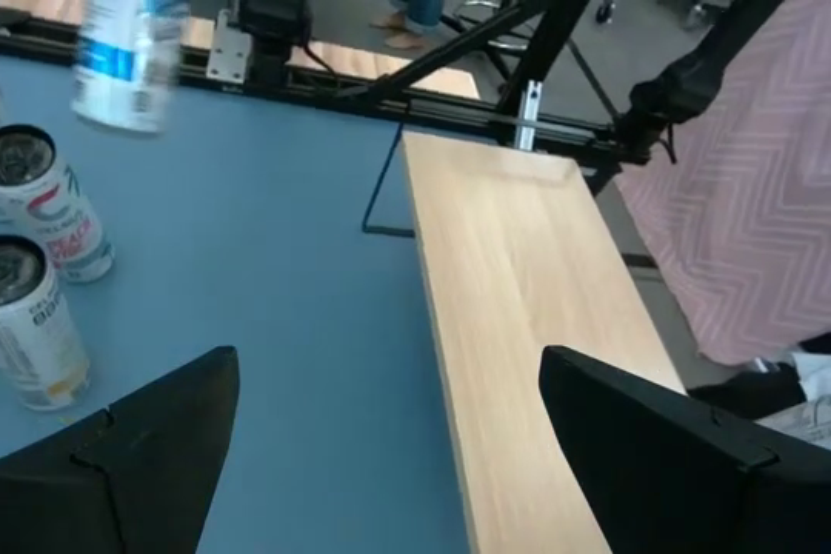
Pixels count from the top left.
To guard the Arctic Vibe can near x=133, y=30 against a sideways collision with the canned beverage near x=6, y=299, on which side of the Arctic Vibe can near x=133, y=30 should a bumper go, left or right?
left
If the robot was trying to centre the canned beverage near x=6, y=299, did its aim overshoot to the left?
no
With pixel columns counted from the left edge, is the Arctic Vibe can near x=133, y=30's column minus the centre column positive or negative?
negative
